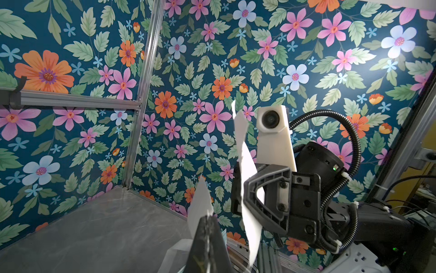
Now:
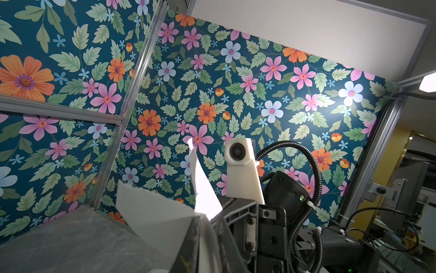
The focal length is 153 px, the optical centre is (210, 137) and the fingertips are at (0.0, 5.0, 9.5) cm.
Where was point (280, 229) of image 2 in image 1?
[313, 193]
